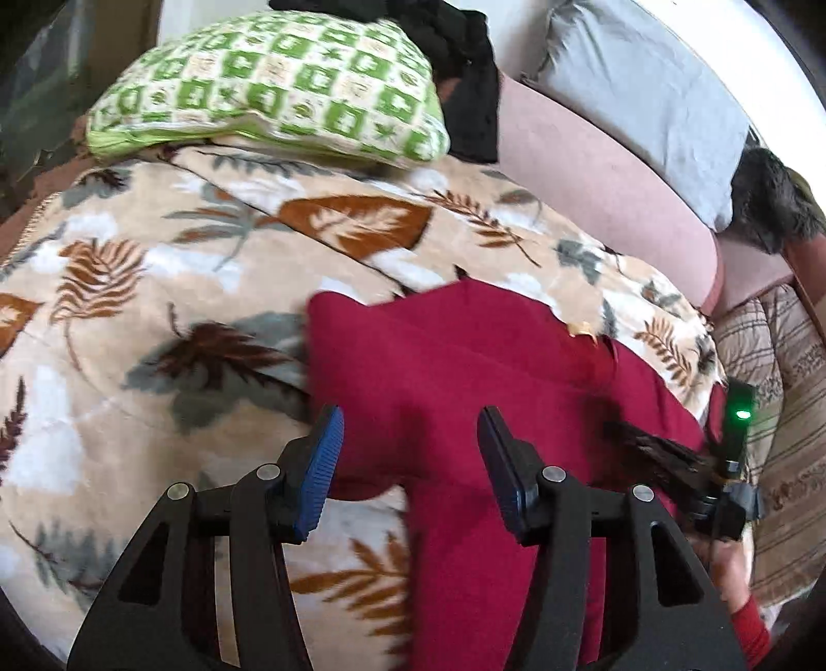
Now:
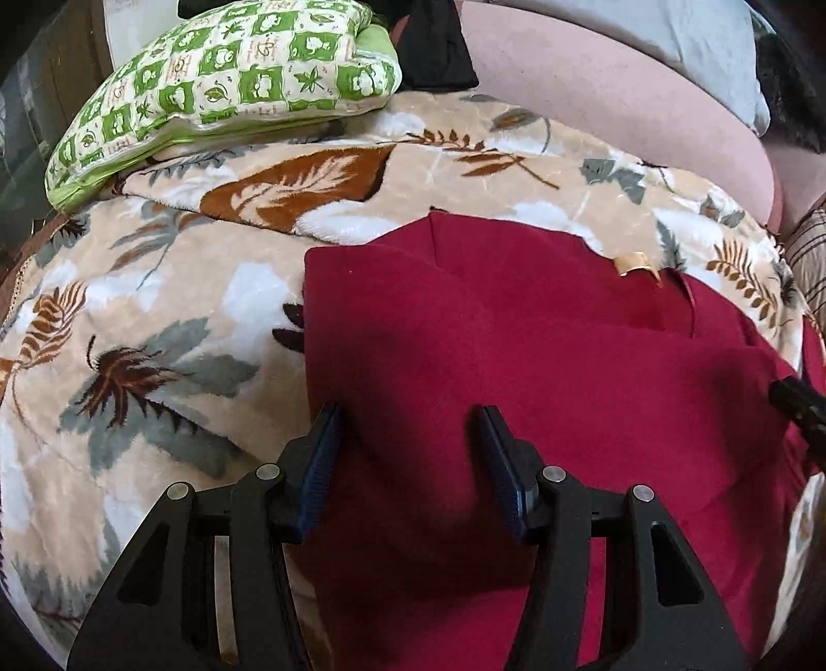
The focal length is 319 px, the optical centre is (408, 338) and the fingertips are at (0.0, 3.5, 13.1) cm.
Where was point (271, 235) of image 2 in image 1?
[348, 261]
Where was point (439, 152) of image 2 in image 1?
[465, 222]
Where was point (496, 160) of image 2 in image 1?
[502, 238]
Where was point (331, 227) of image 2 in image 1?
[396, 269]
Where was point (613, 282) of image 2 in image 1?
[564, 342]
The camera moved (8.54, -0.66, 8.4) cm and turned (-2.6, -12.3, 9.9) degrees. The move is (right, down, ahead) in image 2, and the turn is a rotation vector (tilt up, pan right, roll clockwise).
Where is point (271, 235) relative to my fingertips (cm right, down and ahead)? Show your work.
Same point in image 1: (348, 261)
Lens distortion: too large to triangulate
Depth ≈ 19.2 cm
Right of the camera ≈ -9.2 cm
Down from the camera ≈ -6.9 cm
From the fingertips = (right, down, depth) − fingertips = (-9.2, -6.9, 19.2) − (0.0, 3.5, 13.1) = (-9.2, -10.4, 6.1) cm
Between the fingers? no
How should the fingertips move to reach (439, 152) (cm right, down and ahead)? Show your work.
Same point in image 1: (465, 222)
Lens distortion: noticeable, but triangulation still works here
With the camera's turn undone = (465, 222) rotated by (2.6, 12.3, -9.9) degrees = (517, 183)
Disparity in x = 517 − 439 = 78 px
Pixels from centre = 517 − 408 = 109 px
Depth = (focal length × move right − pixels from centre × move ahead) ÷ disparity = (319 × 8.54 − 109 × 8.4) ÷ 78 = (2724.26 − 915.6) ÷ 78 = 1808.66 ÷ 78 = 23.2 cm
Right of the camera ≈ 2.5 cm
Down from the camera ≈ -15.5 cm
From the fingertips = (right, down, depth) − fingertips = (2.5, -15.5, 23.2) − (0.0, 3.5, 13.1) = (2.5, -19.0, 10.1) cm
Between the fingers? no
